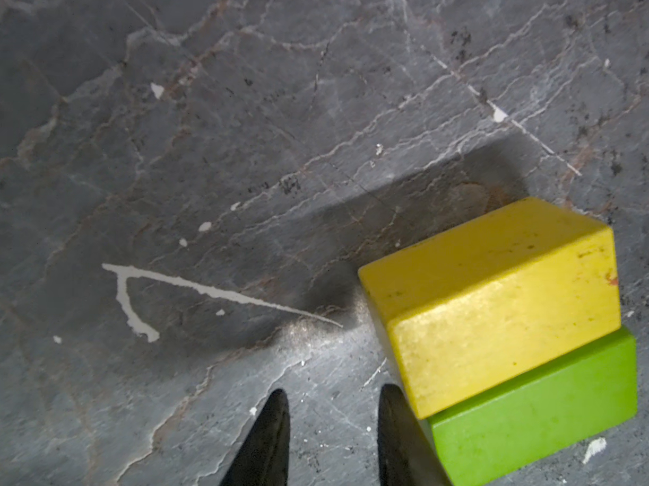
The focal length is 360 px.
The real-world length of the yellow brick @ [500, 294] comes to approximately 0.058 m.
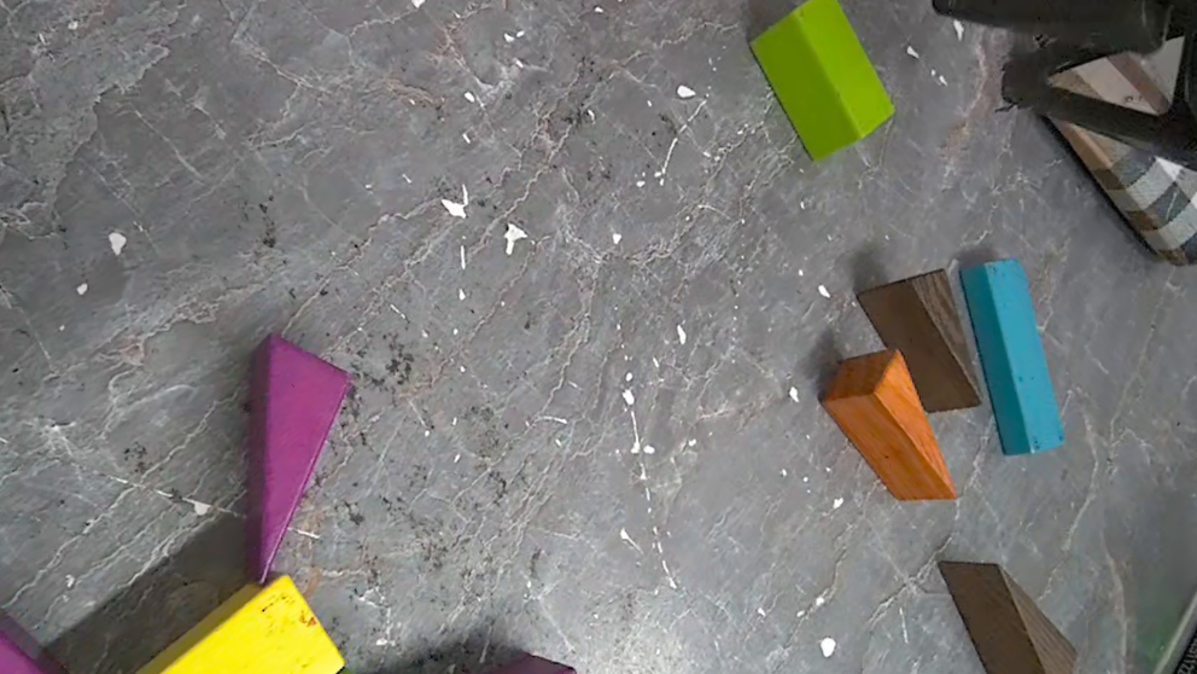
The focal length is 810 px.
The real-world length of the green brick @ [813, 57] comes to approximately 0.058 m.
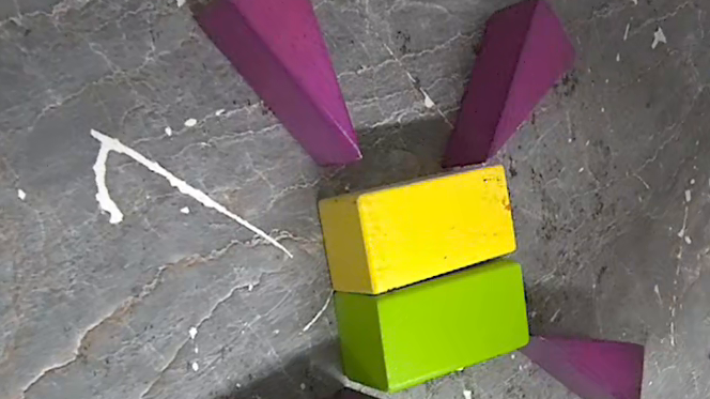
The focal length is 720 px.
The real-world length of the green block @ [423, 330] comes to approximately 0.065 m.
